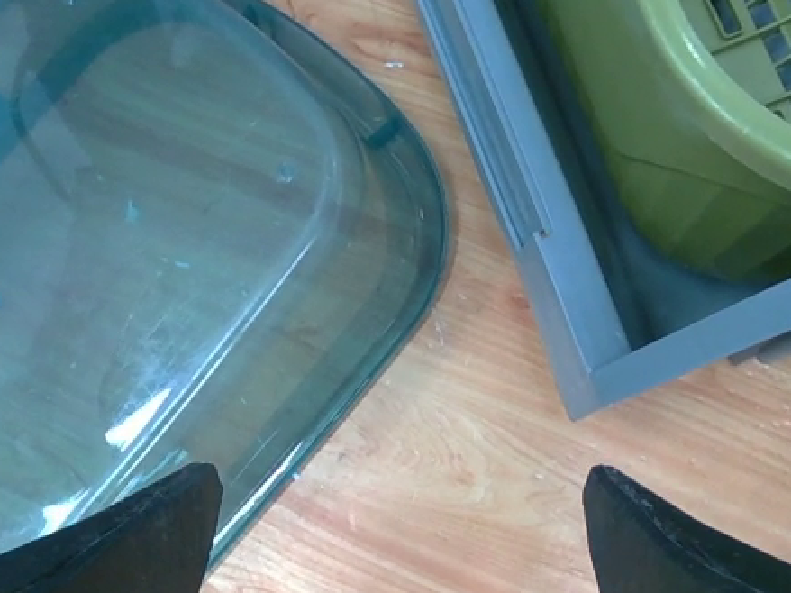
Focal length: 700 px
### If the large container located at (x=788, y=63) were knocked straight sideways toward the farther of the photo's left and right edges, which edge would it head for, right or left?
left

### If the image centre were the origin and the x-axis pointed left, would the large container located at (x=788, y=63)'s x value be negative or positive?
negative

